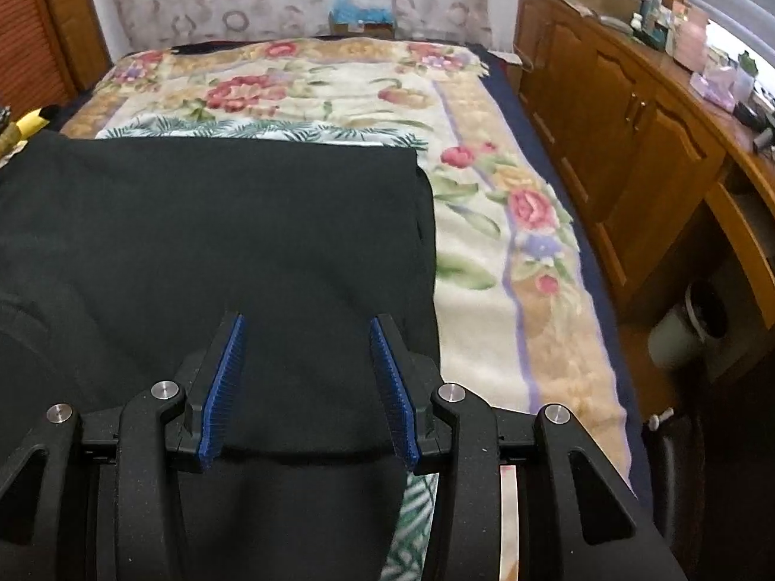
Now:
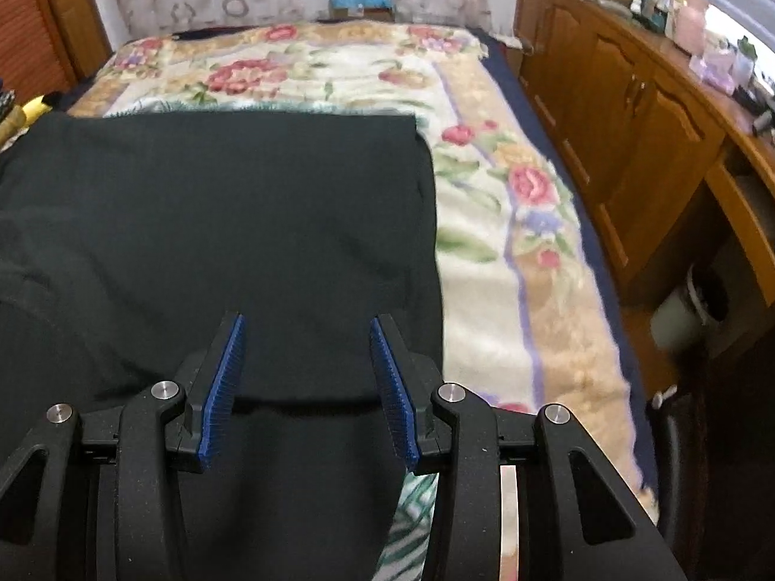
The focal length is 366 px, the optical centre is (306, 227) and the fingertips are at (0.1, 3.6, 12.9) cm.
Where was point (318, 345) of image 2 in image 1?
[314, 394]
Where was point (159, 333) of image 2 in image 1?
[151, 377]
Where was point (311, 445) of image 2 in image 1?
[306, 493]
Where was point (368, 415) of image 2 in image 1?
[363, 466]
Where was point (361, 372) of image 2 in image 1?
[357, 424]
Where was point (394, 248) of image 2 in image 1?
[392, 279]
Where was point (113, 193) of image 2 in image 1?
[106, 222]
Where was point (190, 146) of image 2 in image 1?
[184, 175]
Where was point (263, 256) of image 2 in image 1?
[258, 294]
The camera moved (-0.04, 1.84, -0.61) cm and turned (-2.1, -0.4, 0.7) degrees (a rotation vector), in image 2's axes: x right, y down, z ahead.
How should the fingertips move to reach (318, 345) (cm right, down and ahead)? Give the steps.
Match in image 1: (314, 394)
Lens distortion: too large to triangulate
Depth ≈ 17.2 cm
Right of the camera ≈ 0.6 cm
Down from the camera ≈ 5.8 cm
From the fingertips = (right, down, depth) − fingertips = (0.6, 5.8, 17.2) − (0.1, 3.6, 12.9) = (0.5, 2.2, 4.3) cm
If I closed now, would that point be between the fingertips? no
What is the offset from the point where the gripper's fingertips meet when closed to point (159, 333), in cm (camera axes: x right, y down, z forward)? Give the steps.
Match in image 1: (151, 377)
Lens distortion: too large to triangulate
Depth ≈ 19.1 cm
Right of the camera ≈ -8.4 cm
Down from the camera ≈ 6.1 cm
From the fingertips = (right, down, depth) − fingertips = (-8.4, 6.1, 19.1) − (0.1, 3.6, 12.9) = (-8.5, 2.5, 6.2) cm
If I closed now, would that point be between the fingertips? no
